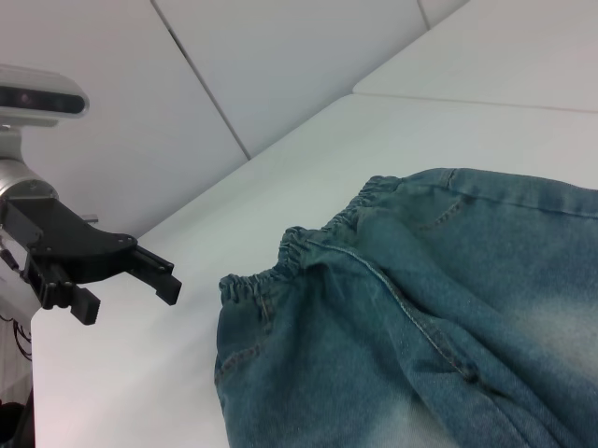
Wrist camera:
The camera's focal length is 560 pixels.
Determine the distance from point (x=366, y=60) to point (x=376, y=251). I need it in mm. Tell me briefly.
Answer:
I get 554mm.
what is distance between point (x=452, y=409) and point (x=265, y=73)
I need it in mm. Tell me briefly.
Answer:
Close to 668mm.
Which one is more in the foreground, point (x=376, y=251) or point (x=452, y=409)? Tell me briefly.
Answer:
Should be point (x=452, y=409).
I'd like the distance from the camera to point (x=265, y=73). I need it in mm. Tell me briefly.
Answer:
Somewhere near 890mm.
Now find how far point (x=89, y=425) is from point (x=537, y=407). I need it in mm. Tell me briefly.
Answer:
Estimated: 396mm.
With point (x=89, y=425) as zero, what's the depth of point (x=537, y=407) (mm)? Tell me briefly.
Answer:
Estimated -203mm.
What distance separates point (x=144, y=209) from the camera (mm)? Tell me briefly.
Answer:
Depth: 882mm.
